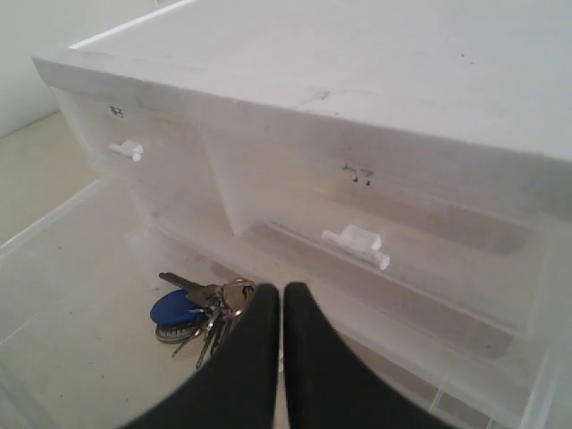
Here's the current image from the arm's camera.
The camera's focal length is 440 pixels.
What is the distance between the camera and point (x=360, y=177), in cm? Number only. 16.1
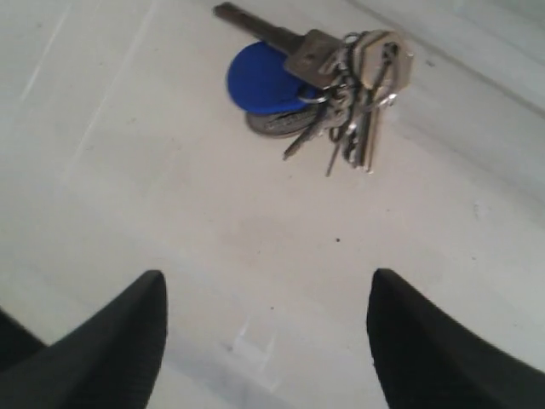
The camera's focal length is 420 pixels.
What is the distance between the camera and point (x=352, y=71), in cm? Number only. 16.3
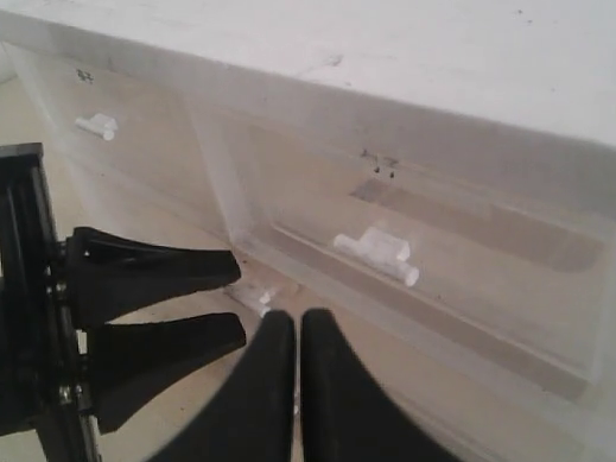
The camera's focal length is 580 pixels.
What is the distance between the camera and point (x=192, y=435), in cm? Number only. 7.4
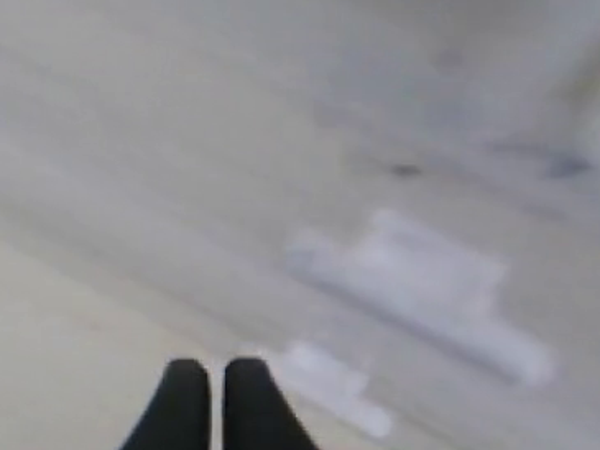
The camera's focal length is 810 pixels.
What is the distance between the camera and point (x=410, y=127), in cm? Number only. 22.0
